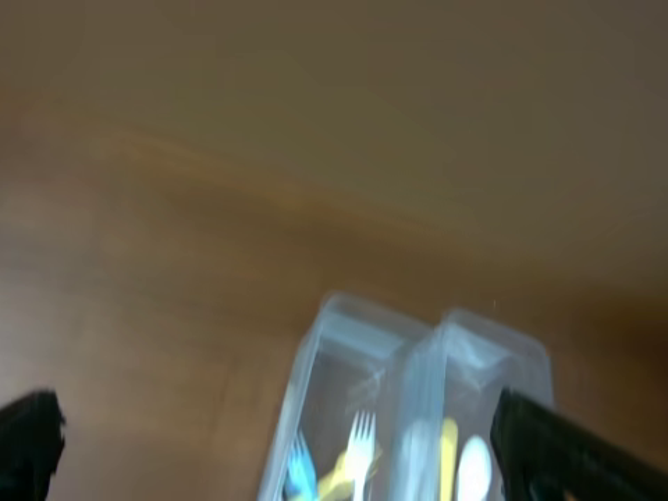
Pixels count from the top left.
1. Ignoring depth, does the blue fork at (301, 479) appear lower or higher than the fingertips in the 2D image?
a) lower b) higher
a
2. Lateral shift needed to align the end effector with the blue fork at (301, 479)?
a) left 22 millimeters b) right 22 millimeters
b
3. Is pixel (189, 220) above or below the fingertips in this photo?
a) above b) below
a
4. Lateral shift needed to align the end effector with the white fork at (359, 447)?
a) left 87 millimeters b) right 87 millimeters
b
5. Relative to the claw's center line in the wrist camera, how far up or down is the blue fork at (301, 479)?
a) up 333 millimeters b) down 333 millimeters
b
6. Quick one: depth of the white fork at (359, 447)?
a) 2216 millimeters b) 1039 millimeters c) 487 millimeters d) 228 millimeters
c
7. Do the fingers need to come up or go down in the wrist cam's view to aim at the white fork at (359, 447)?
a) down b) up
a
